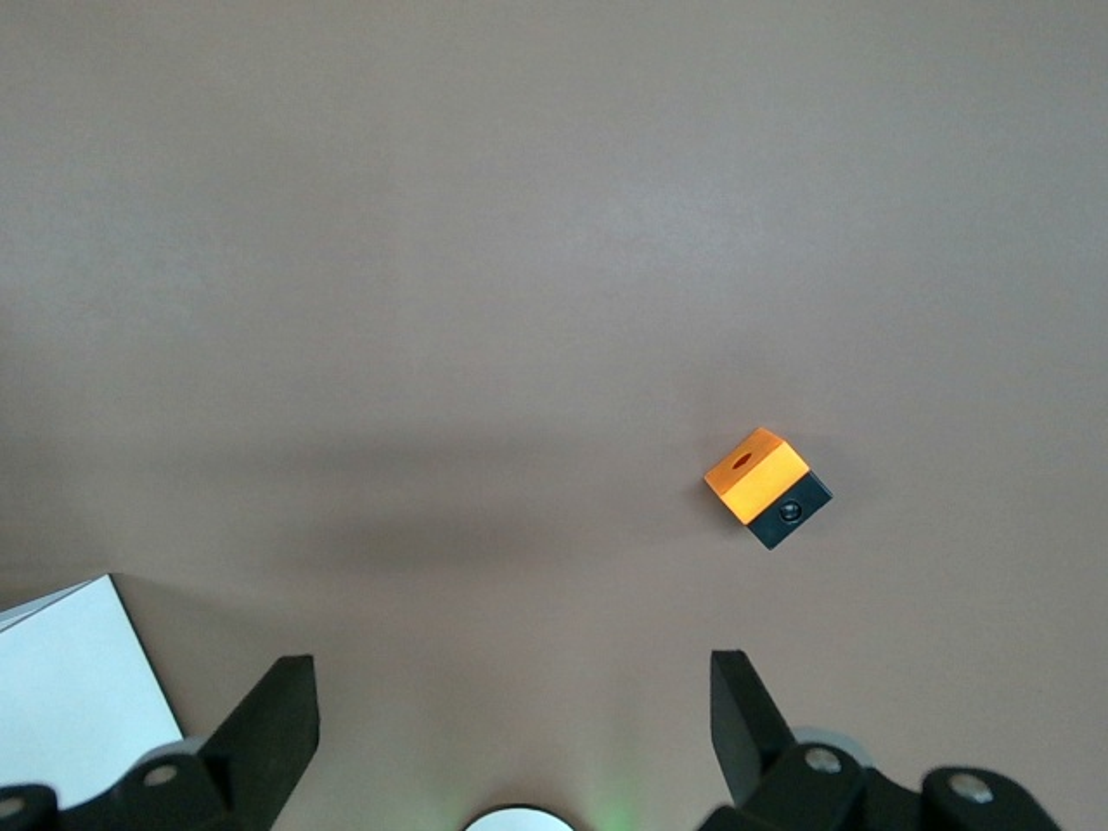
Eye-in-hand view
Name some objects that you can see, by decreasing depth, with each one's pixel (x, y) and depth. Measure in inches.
1. white box: [82, 700]; 22.4 in
2. orange and black block: [762, 482]; 21.9 in

